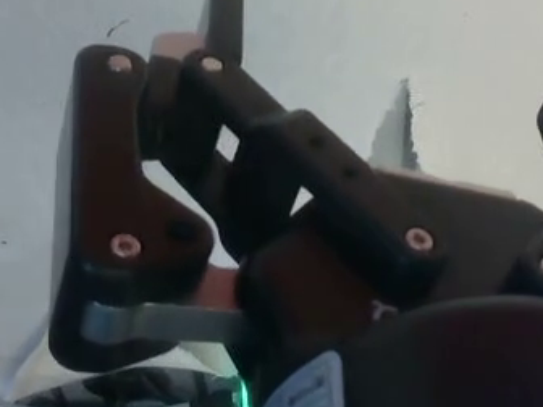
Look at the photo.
<question>depth from camera for the spot at x=42, y=260
Use cm.</question>
<answer>approximately 66 cm</answer>
<question>depth from camera for the spot at x=517, y=7
Use cm.</question>
<answer>approximately 48 cm</answer>
<question>depth from camera for the spot at x=33, y=341
Use cm.</question>
<answer>approximately 75 cm</answer>
<question>depth from camera for the spot at x=467, y=130
Use cm.</question>
<answer>approximately 56 cm</answer>
<question>depth from camera for the spot at x=16, y=117
Use cm.</question>
<answer>approximately 54 cm</answer>
<question>depth from camera for the spot at x=15, y=375
Use cm.</question>
<answer>approximately 79 cm</answer>
<question>Give me the depth of the spot at x=354, y=102. Use cm.</question>
<answer>approximately 54 cm</answer>
<question>Estimate the true distance between the spot at x=42, y=260 and the spot at x=15, y=375. Use cm.</question>
<answer>approximately 17 cm</answer>
